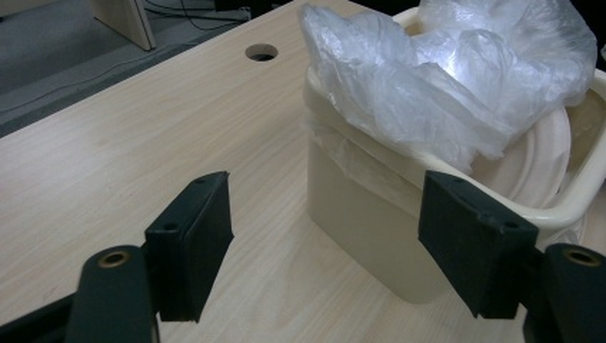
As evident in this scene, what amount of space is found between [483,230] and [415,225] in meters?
0.112

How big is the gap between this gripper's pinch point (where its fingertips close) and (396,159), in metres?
0.057

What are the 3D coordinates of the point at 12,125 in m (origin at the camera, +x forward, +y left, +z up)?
(1.261, 1.190, 0.192)

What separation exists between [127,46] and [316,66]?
1872mm

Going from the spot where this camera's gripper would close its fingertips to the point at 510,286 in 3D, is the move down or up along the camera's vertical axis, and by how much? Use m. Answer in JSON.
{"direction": "down", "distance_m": 0.019}

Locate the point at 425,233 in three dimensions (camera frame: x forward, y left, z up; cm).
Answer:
(10.1, -4.0, -2.0)

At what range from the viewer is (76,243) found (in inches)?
10.45

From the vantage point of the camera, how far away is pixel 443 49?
191 mm

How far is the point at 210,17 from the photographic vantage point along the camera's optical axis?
1.817m

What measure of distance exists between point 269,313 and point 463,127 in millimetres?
189

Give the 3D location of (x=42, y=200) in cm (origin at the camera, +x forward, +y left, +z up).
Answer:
(29.1, 24.7, -2.7)

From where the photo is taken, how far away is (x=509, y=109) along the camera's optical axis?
0.184m

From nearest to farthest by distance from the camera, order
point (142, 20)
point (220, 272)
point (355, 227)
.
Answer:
point (355, 227)
point (220, 272)
point (142, 20)

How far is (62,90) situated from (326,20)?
170.1 centimetres

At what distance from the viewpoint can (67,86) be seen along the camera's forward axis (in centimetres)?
142.8

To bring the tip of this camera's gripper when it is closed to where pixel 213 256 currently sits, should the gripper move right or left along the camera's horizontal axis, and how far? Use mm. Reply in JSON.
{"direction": "left", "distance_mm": 34}

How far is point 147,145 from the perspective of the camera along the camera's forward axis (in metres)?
0.341

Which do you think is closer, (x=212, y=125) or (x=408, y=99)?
(x=408, y=99)

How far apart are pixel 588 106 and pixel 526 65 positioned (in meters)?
0.065

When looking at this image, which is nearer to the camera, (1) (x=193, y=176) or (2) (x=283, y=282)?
(2) (x=283, y=282)

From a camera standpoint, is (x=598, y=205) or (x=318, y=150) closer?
(x=318, y=150)

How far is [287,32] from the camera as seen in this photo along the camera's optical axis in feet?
1.673

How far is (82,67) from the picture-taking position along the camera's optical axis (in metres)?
1.519

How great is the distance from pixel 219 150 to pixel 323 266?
0.555 feet

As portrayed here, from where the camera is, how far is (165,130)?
13.99 inches

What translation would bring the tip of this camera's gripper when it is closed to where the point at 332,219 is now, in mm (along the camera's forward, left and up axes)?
(145, -15, -32)

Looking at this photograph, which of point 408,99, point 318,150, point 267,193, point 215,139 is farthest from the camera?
point 215,139
